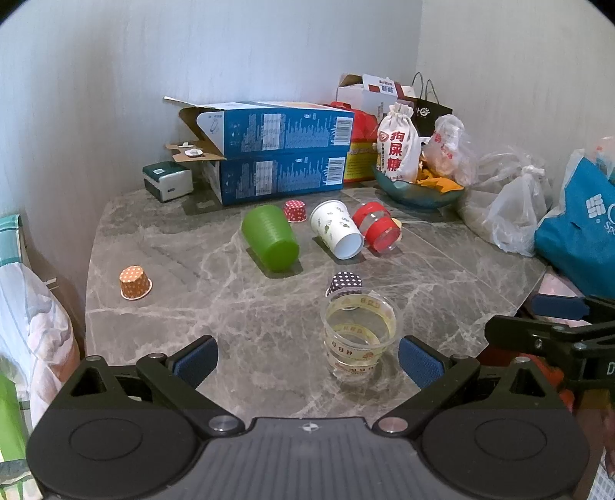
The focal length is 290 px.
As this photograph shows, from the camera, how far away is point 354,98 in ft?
2.53

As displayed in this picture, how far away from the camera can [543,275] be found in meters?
0.48

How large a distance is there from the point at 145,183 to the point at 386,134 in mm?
612

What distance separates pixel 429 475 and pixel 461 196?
0.70 metres

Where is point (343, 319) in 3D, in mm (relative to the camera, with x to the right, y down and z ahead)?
(34, 46, 270)

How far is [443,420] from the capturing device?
0.174 feet

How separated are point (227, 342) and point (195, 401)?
0.825 feet

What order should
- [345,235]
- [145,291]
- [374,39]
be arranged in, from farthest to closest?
[374,39], [345,235], [145,291]

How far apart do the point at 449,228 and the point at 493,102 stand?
593 millimetres

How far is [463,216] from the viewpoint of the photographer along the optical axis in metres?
0.61

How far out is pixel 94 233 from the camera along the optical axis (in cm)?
64.2

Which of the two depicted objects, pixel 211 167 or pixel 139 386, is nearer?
pixel 139 386

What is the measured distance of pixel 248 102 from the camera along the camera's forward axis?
0.65 m

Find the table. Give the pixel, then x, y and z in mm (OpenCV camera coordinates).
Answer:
(192,269), at (-168, -3, 401)

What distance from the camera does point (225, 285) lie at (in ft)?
1.25

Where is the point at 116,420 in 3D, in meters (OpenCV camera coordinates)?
(-0.044, 0.034, 0.049)

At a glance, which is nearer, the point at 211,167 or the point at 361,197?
the point at 211,167

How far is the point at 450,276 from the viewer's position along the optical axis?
43.5cm
